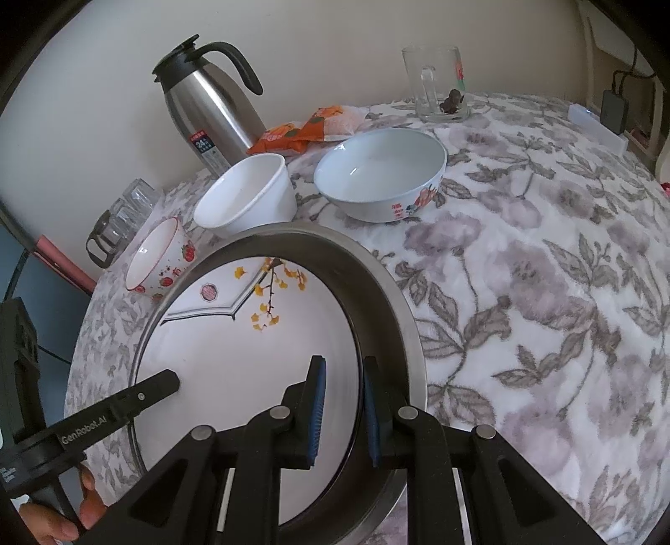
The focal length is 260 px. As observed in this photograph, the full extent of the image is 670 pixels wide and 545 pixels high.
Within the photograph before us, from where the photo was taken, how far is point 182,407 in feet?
0.524

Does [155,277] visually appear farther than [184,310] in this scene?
Yes

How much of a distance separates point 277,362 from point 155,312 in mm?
123

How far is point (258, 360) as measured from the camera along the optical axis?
16.8 cm

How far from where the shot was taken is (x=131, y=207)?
450 mm

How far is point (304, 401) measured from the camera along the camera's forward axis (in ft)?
0.279

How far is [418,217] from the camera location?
215mm

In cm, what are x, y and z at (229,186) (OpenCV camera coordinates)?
(-13.6, -13.4, 27.7)

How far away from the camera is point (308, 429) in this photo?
0.237ft

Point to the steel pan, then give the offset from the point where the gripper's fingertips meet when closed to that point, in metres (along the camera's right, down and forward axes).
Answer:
(390, 302), offset (0.023, -0.033, -0.009)

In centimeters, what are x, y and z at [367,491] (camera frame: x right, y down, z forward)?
(1.2, 8.0, 8.2)

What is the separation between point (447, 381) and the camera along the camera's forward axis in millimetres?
147

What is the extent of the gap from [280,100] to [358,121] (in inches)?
8.21

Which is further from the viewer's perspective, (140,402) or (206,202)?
(206,202)

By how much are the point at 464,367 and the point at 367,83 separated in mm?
496

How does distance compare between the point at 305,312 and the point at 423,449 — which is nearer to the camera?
the point at 423,449

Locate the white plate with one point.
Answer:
(251,369)

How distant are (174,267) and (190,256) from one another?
0.100 feet

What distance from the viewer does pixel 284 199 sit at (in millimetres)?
243
